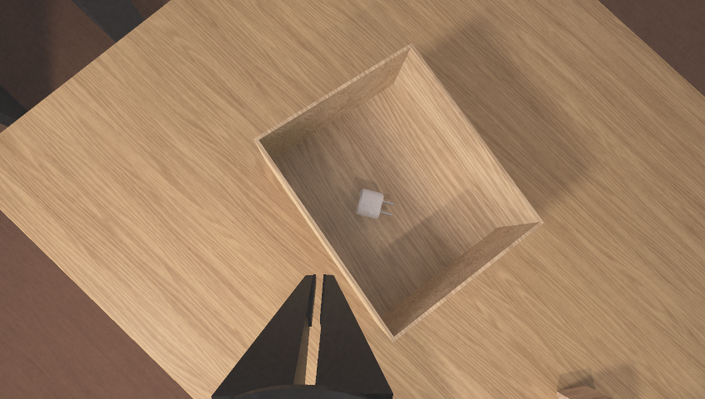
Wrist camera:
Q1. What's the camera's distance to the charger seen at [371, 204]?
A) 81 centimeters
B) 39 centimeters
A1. B

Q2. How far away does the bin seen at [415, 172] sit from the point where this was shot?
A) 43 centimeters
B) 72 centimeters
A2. A

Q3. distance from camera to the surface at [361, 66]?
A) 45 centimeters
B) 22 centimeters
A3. A

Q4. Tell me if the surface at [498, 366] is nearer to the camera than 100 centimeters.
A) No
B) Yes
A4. B

